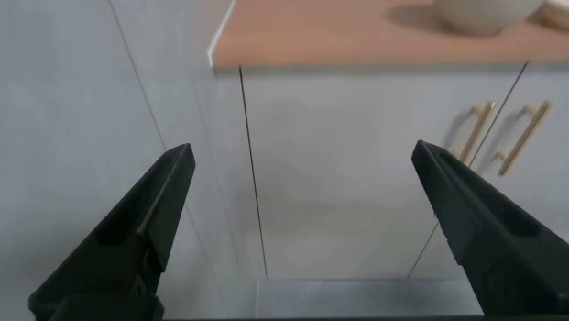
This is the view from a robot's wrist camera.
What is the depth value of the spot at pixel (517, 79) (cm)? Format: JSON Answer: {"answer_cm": 40.3}
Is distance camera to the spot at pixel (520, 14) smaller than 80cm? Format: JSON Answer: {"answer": true}
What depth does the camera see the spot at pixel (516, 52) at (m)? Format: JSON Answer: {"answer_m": 0.363}
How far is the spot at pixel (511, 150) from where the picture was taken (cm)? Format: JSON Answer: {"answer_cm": 50.1}
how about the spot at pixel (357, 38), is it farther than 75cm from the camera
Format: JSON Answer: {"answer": false}
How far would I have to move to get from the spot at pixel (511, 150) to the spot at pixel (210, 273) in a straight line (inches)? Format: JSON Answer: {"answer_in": 20.5}
